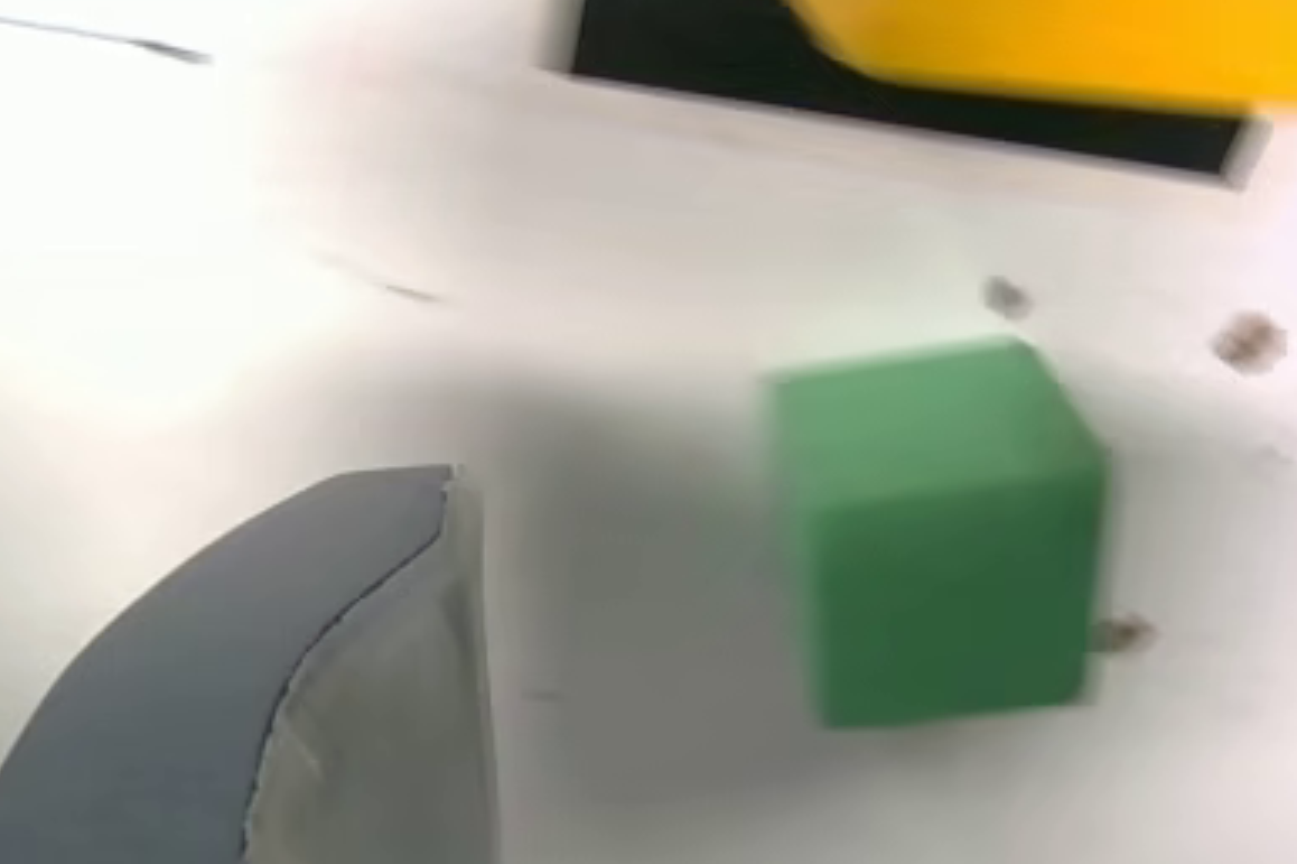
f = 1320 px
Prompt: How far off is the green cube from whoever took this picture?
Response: ~17.7 cm

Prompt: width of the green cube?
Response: ~4.1 cm

